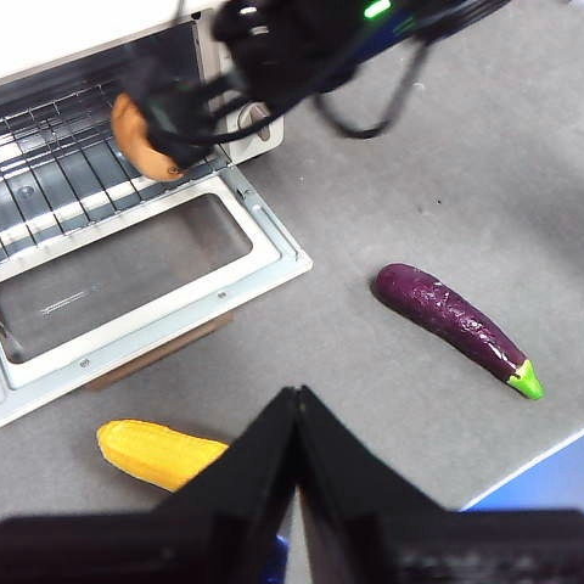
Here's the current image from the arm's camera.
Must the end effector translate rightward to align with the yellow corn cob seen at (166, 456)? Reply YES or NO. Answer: NO
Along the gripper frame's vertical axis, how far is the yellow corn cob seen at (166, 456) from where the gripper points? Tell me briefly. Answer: The gripper should go 18.4 cm down.
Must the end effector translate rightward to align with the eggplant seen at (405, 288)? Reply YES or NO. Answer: YES
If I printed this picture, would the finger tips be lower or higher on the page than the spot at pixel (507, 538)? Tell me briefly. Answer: The finger tips are higher in the picture.
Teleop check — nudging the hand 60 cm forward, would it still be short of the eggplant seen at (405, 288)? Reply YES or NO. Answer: NO
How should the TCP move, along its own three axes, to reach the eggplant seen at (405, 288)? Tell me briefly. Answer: Move 9.8 cm right, 10.0 cm down and 36.2 cm forward.
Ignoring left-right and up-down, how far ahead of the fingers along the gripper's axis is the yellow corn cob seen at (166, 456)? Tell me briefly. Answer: 23.3 cm along the approach axis.
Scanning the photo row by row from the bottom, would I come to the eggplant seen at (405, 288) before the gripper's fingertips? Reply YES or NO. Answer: NO.
